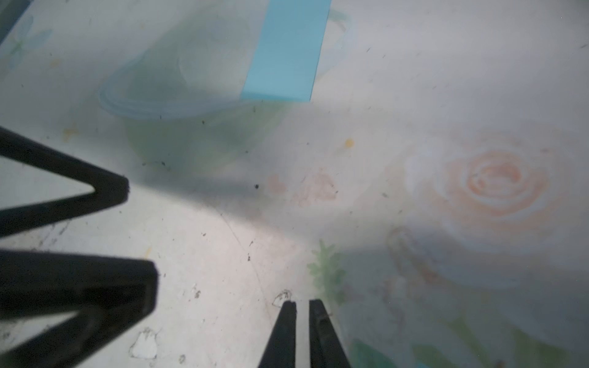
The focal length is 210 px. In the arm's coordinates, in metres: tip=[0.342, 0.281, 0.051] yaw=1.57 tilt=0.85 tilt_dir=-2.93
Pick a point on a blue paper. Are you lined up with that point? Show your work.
Blue paper: pixel (283, 68)
Where the gripper would land, going straight down: (311, 300)
Error right in the picture: about -0.021 m
Error up in the picture: about 0.174 m
Picture right, in the arm's axes = (cos(yaw), sin(yaw)) = (cos(1.57), sin(1.57)) = (0.001, 1.000)
Picture up, in the arm's axes = (-sin(yaw), cos(yaw)) = (-1.000, 0.001)
Move = error right * picture right + error up * picture up = -0.021 * (0.001, 1.000) + 0.174 * (-1.000, 0.001) = (-0.174, -0.021) m
Goal = tip + move = (0.342, 0.281) + (-0.174, -0.021) = (0.168, 0.260) m
Distance to move = sqrt((-0.174)^2 + (-0.021)^2) = 0.175 m
Lined up (within 0.02 m)? 0.175 >= 0.02, so no
